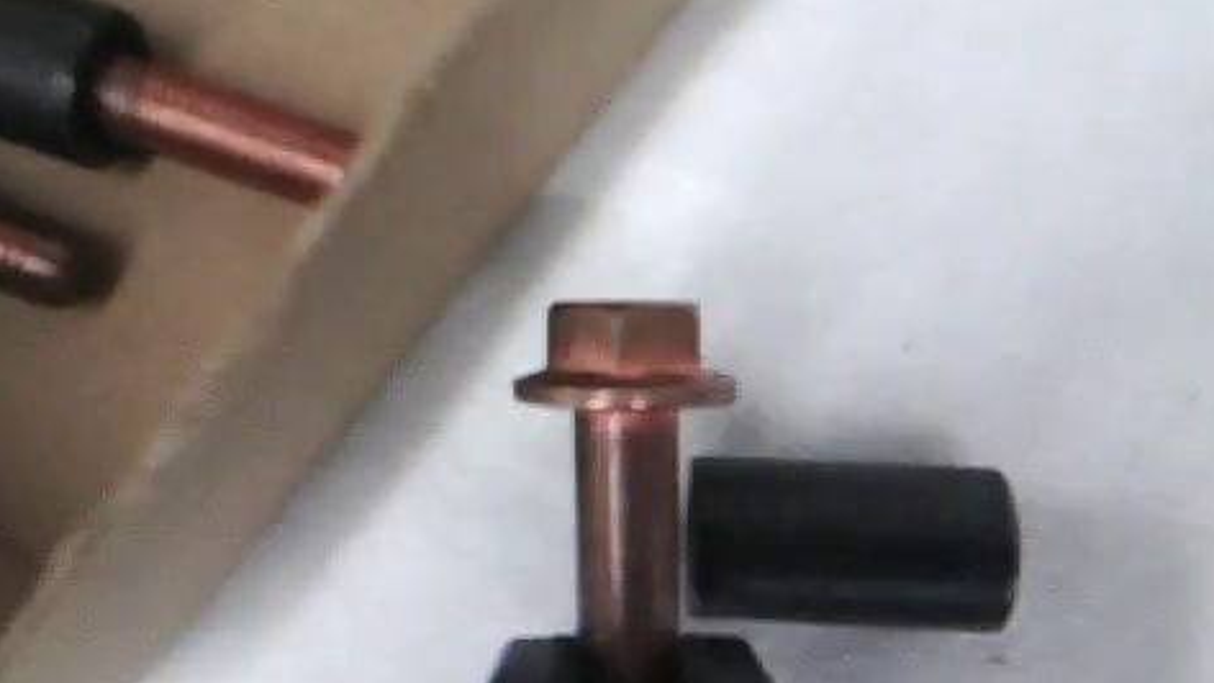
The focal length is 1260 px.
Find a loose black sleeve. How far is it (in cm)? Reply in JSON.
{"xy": [850, 548], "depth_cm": 13.0}
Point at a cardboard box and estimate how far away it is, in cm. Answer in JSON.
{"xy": [278, 378], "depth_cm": 11.8}
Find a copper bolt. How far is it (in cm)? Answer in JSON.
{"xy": [624, 445], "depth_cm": 10.5}
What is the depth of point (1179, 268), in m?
0.148
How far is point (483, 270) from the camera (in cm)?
15.0
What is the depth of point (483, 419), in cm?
15.0
